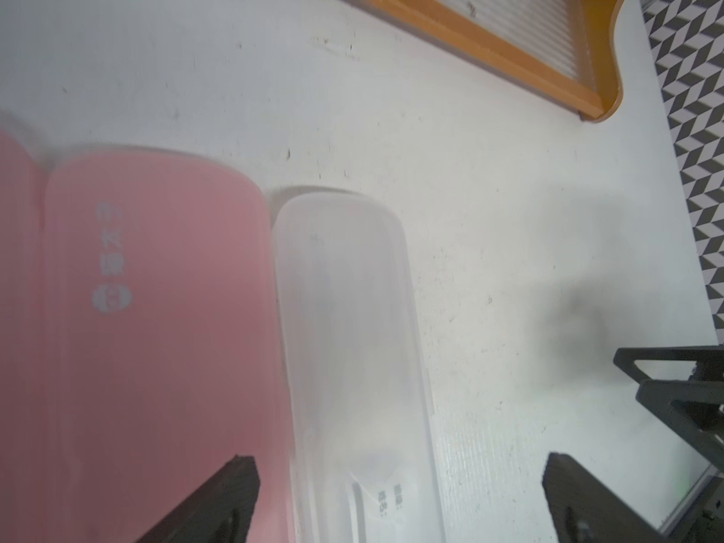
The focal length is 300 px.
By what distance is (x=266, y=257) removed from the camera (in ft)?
0.512

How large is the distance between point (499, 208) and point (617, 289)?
0.193 meters

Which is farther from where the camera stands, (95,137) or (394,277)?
(394,277)

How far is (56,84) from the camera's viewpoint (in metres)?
0.138

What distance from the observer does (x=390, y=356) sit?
179 mm

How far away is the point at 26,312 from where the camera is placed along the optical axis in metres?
0.117

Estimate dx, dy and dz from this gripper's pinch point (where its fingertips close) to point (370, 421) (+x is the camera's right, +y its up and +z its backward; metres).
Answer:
(-0.002, -0.022, -0.072)

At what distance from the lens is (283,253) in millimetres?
163

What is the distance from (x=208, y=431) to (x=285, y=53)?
0.193 meters

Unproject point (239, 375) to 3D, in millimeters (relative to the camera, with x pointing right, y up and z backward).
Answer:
(-55, -45, -140)

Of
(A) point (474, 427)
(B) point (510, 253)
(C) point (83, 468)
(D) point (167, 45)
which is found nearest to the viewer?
(C) point (83, 468)

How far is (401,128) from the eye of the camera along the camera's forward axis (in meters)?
0.220

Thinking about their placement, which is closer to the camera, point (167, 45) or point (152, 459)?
point (152, 459)

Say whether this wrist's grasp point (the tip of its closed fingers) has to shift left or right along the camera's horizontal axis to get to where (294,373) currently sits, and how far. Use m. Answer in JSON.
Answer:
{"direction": "left", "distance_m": 0.040}

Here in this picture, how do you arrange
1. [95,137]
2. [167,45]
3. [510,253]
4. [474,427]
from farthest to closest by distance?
[510,253] > [474,427] > [167,45] > [95,137]

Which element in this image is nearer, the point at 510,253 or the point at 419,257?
the point at 419,257

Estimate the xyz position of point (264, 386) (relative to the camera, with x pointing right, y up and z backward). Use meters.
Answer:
(-0.045, -0.051, -0.143)

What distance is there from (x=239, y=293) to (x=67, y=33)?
12.3 centimetres

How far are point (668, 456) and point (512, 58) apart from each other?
16.89 inches

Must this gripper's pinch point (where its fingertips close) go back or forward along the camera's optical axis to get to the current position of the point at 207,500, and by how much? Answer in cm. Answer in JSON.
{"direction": "back", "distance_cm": 1.7}

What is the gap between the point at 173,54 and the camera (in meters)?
0.161

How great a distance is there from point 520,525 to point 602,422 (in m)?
0.137

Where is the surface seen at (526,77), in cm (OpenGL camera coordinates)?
(14.6, 16.0, -26.8)

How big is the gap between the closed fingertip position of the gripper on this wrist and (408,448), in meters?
0.091

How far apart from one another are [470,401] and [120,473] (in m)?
0.186

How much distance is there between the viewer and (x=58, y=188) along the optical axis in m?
0.129

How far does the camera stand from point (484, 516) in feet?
0.614
